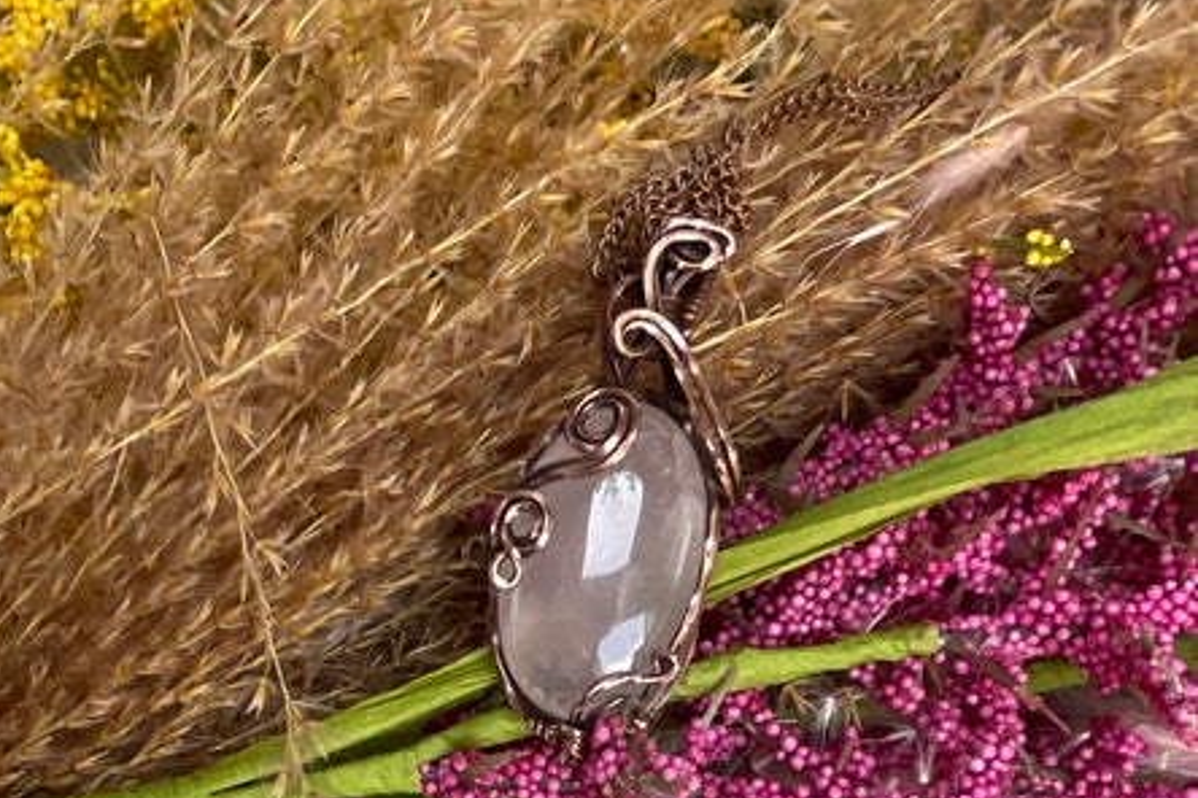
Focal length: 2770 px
Does the rose quartz pendant seen at [619, 510] measure less than 0.03 m from side to side?
(A) No
(B) Yes
(B) Yes
The copper chain seen at [727, 168] to the rose quartz pendant seen at [619, 510], how far?
(A) 0.048 m
(B) 0.033 m
(C) 0.072 m
(B) 0.033 m
Before I go further, how long is the rose quartz pendant seen at [619, 510]?
(A) 0.136 m
(B) 0.082 m
(C) 0.049 m
(D) 0.227 m
(C) 0.049 m
